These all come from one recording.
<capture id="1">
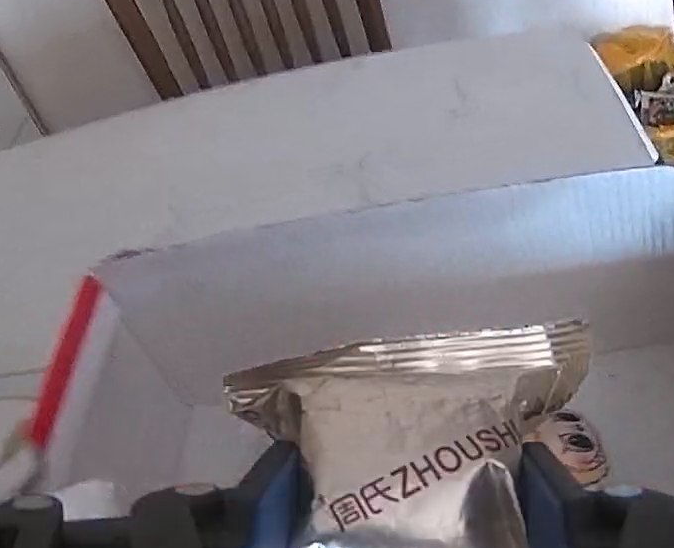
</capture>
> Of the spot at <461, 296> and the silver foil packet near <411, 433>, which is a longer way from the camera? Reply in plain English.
Seen from the camera, of the spot at <461, 296> and the silver foil packet near <411, 433> the further one is the spot at <461, 296>.
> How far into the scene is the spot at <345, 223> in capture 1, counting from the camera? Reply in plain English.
The spot at <345, 223> in capture 1 has a depth from the camera of 308 mm.
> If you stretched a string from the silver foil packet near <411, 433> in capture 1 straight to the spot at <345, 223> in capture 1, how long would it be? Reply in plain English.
The distance of the silver foil packet near <411, 433> in capture 1 from the spot at <345, 223> in capture 1 is about 177 mm.
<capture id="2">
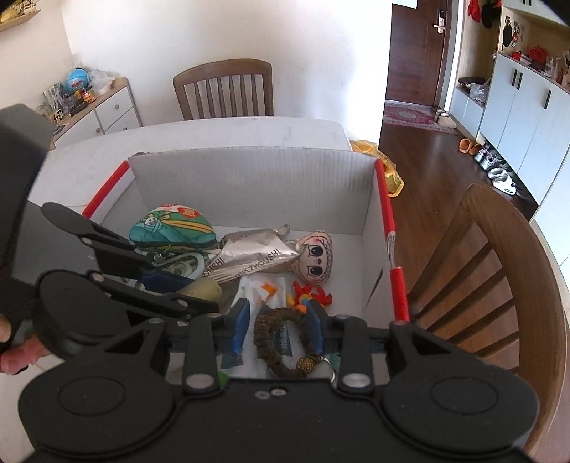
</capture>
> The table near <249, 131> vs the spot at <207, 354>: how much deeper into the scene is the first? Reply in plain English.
How much farther the table near <249, 131> is than the spot at <207, 354> from the camera: 431 mm.
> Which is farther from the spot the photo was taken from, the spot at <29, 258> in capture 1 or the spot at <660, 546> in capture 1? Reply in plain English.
Looking at the spot at <29, 258> in capture 1 and the spot at <660, 546> in capture 1, the one further back is the spot at <29, 258> in capture 1.
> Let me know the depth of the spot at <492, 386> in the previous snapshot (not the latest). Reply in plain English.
The estimated depth of the spot at <492, 386> in the previous snapshot (not the latest) from the camera is 148 mm.
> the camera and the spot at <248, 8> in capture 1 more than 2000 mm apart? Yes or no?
No.
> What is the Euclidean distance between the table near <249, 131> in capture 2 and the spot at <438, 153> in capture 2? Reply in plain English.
A straight line from the table near <249, 131> in capture 2 to the spot at <438, 153> in capture 2 would be 1944 mm long.
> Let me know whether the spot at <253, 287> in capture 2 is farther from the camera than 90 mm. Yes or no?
Yes.
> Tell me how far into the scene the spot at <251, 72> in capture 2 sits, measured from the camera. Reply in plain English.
The distance from the camera to the spot at <251, 72> in capture 2 is 964 mm.
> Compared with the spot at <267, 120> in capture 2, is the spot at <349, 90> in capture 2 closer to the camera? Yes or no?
No.
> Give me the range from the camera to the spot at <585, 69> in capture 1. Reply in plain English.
Measured from the camera, the spot at <585, 69> in capture 1 is 517 mm away.
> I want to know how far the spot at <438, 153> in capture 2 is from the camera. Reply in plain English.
The range from the camera to the spot at <438, 153> in capture 2 is 1802 mm.
